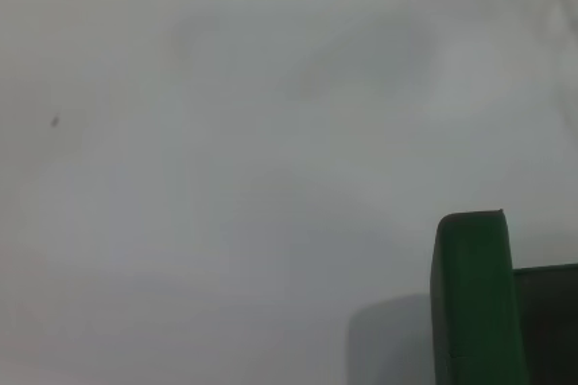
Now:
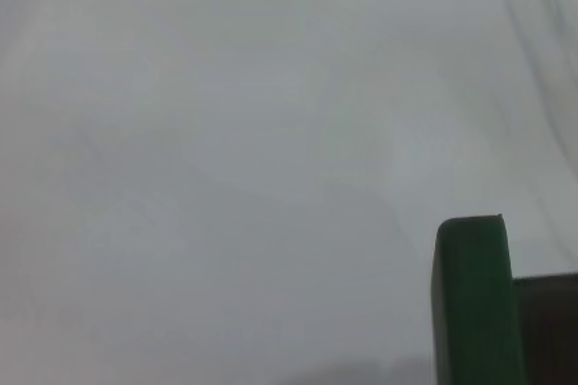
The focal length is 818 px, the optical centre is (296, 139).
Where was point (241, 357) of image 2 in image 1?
[295, 363]
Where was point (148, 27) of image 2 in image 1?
[129, 7]
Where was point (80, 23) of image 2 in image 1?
[54, 17]
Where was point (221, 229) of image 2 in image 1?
[249, 222]
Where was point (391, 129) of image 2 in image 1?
[419, 74]
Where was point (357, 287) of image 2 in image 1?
[411, 262]
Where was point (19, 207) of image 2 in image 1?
[25, 236]
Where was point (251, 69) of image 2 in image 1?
[250, 34]
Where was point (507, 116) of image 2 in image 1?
[550, 33]
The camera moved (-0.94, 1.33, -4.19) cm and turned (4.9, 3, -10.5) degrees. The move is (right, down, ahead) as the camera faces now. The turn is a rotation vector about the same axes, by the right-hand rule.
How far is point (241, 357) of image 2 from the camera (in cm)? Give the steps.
Match in image 1: (295, 363)
Lens distortion: small
Without the rotation = (295, 363) rotated by (-4.9, -3, 10.5) degrees = (203, 432)
Parallax in y = 432 − 357 = 75 px
Pixels from centre = 432 − 139 = 293 px
Depth = (focal length × move down − pixels from centre × move ahead) ÷ parallax = (818 × 1.33 − 293 × (-4.19)) ÷ 75 = (1087.94 − (-1227.67)) ÷ 75 = 2315.61 ÷ 75 = 30.9 cm
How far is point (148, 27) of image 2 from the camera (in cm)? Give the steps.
Match in image 1: (129, 7)
Lens distortion: small
Without the rotation = (129, 7) rotated by (-4.9, -3, 10.5) degrees = (107, 45)
Parallax in x = 107 − 148 = -41 px
Pixels from centre = 107 − 296 = -189 px
Depth = (focal length × move right − pixels from centre × move ahead) ÷ parallax = (818 × (-0.94) − (-189) × (-4.19)) ÷ (-41) = (-768.92 − 791.91) ÷ (-41) = -1560.83 ÷ (-41) = 38.1 cm
